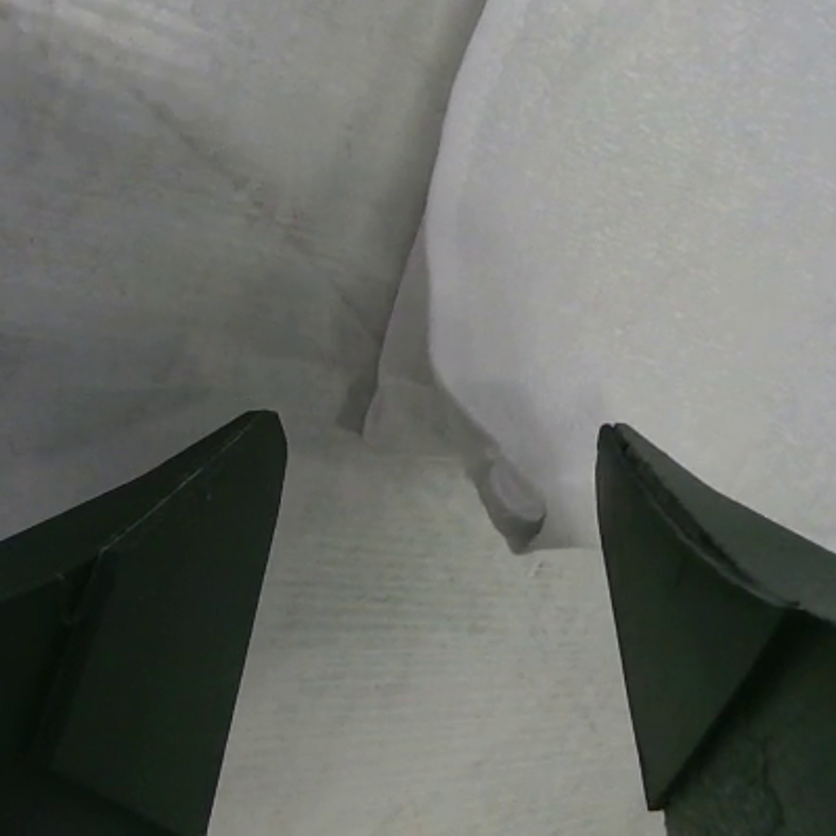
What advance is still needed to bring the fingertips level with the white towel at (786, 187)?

~9.4 centimeters.

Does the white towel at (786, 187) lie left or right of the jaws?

Right.

